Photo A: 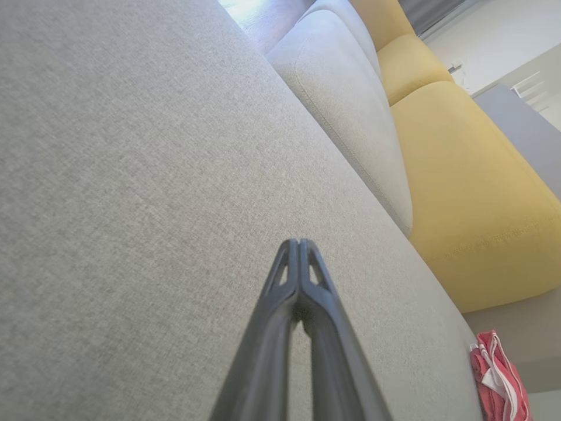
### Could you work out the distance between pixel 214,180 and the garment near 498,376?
about 53 cm

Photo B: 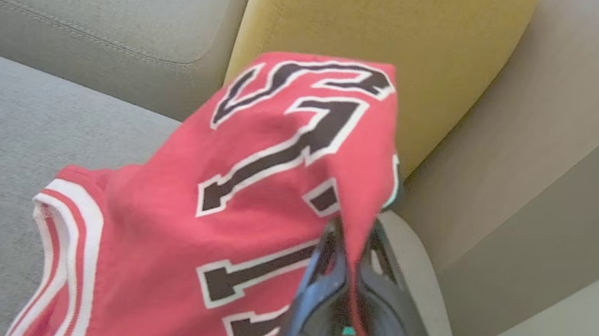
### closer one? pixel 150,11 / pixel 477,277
pixel 477,277

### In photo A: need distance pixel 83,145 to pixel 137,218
about 4 cm

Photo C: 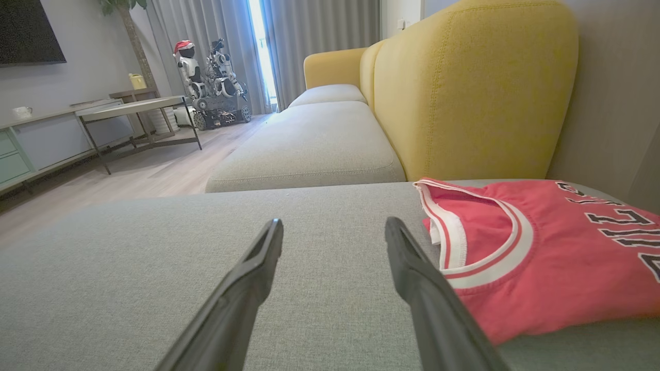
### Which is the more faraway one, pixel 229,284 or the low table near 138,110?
the low table near 138,110

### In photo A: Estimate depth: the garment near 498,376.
about 41 cm

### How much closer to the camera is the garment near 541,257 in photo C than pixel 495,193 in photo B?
22 cm

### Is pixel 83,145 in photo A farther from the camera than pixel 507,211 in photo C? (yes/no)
no

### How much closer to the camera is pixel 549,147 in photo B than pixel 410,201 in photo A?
45 cm

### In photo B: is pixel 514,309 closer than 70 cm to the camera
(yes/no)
yes

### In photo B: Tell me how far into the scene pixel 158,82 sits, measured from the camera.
about 54 cm

